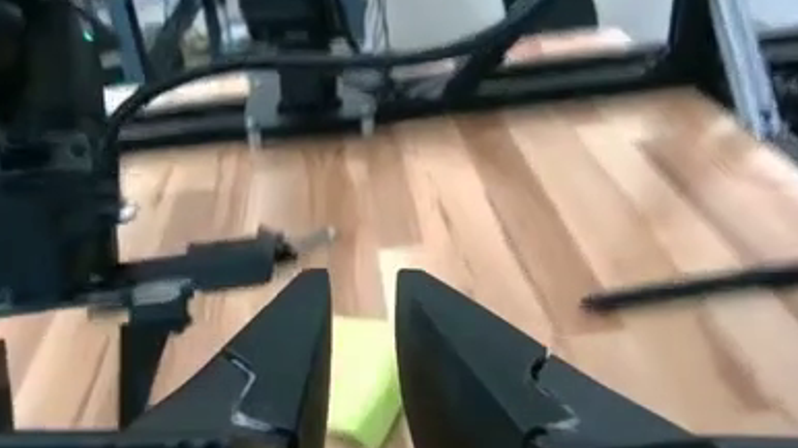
Relative to the gripper, how far over to the left or right is the black pen, in millimeters?
=> Just about 260 millimeters to the right.
What is the remaining forward travel for the fingers to reach the black pen, in millimeters?
=> Still 252 millimeters.
